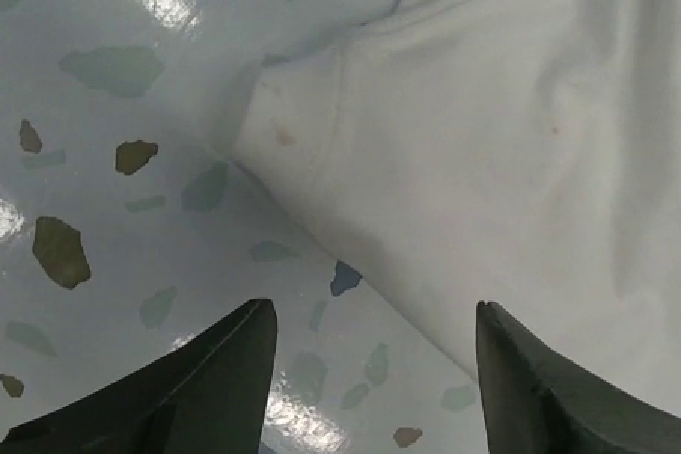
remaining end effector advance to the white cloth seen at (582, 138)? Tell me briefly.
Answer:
Approx. 8.6 cm.
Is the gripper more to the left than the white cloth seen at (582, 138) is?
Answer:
yes
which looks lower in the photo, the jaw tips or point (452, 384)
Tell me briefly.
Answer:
Point (452, 384) is lower in the photo.
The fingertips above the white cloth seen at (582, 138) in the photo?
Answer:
No.
